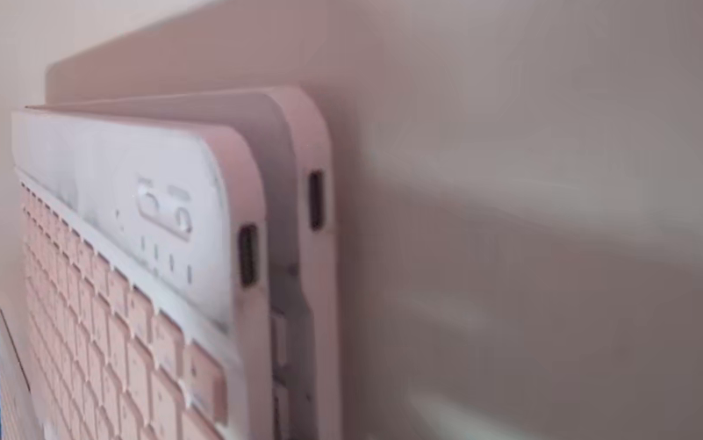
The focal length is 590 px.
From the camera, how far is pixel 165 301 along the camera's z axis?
10.3 cm

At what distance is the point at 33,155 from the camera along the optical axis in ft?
0.677

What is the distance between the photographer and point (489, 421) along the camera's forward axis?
0.304 feet

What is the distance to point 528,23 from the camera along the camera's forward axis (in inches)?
3.00

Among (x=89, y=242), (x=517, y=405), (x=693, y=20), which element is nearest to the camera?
(x=693, y=20)

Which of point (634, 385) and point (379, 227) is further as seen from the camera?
point (379, 227)

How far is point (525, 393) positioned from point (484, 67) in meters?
0.039

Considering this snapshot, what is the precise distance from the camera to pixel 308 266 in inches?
3.86

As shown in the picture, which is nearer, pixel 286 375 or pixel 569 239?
pixel 569 239

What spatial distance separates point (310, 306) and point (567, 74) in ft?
0.160

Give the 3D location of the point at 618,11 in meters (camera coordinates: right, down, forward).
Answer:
(0.026, -0.021, 0.069)

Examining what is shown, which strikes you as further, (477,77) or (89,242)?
(89,242)

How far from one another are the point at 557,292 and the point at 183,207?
52 mm

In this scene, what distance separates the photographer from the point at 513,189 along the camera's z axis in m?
0.083

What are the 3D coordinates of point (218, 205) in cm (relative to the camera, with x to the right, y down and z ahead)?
(-1.9, -0.2, 8.2)

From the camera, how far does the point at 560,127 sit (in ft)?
0.250

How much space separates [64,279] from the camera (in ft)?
0.576

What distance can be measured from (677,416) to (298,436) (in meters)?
0.056

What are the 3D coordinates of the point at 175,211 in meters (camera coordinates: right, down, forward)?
(-0.030, -0.001, 0.095)

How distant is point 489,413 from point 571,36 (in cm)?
4.8

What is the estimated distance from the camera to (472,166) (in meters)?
0.087

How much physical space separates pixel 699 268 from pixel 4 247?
521 millimetres

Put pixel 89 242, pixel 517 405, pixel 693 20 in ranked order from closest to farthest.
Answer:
pixel 693 20, pixel 517 405, pixel 89 242
